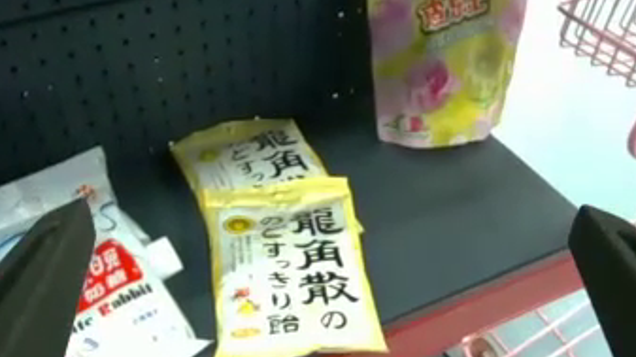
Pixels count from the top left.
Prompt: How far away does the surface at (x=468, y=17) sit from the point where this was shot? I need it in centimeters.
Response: about 61.9 cm

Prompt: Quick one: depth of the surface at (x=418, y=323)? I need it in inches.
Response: about 19.3 in

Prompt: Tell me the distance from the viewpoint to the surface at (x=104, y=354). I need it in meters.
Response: about 0.429 m

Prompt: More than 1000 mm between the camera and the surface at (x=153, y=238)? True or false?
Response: false

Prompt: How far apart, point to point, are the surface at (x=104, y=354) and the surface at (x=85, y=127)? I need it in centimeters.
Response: about 24.3 cm

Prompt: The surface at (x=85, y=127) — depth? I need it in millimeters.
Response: about 585 mm

